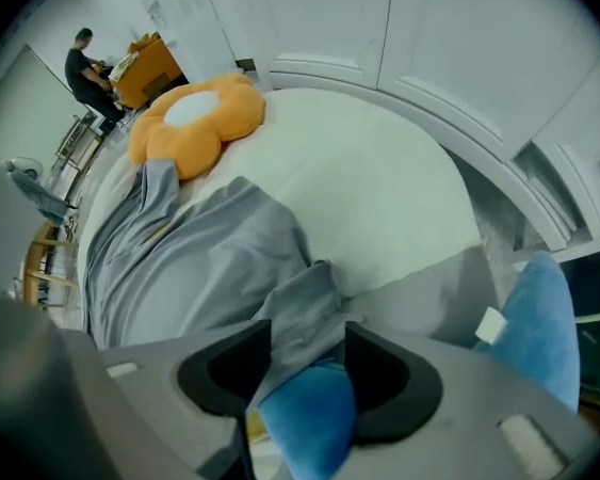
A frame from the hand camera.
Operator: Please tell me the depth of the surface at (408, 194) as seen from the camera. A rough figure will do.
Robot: 16 cm
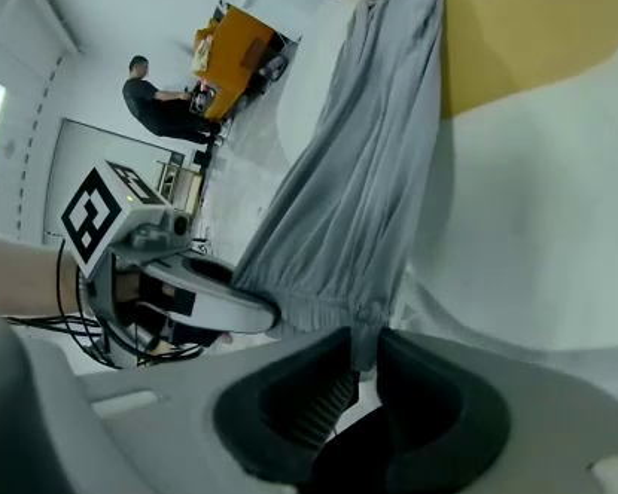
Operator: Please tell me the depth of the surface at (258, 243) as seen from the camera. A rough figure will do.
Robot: 18 cm
